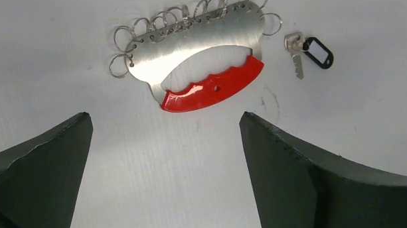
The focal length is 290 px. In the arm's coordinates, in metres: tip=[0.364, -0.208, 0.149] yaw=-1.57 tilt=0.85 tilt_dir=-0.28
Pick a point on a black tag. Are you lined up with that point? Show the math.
Black tag: pixel (318, 52)
Where the gripper would land, going straight down: (127, 94)
Error right in the image ≈ 0.214 m
Error up in the image ≈ 0.044 m
Image right, in the arm's axes = (cos(yaw), sin(yaw)) = (cos(-1.57), sin(-1.57)) = (0.001, -1.000)
Image up, in the arm's axes = (-sin(yaw), cos(yaw)) = (1.000, 0.001)
Move = error right × image right + error up × image up = 0.214 × (0.001, -1.000) + 0.044 × (1.000, 0.001) = (0.044, -0.214) m
Target = tip + move = (0.364, -0.208) + (0.044, -0.214) = (0.408, -0.422) m
Distance to move = √(0.044² + (-0.214)²) = 0.218 m
Lined up (within 0.02 m)? 0.218 ≥ 0.02, so no
